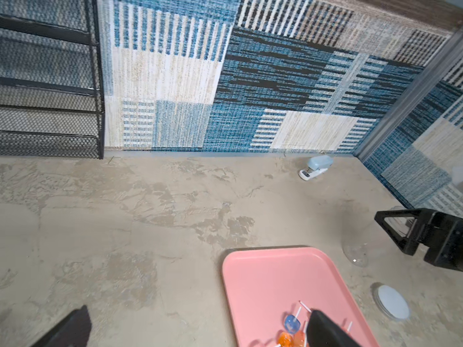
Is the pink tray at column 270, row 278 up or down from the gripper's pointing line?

down

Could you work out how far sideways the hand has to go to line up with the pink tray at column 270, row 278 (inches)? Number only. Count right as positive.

4.7

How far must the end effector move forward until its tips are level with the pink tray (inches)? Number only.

8.4

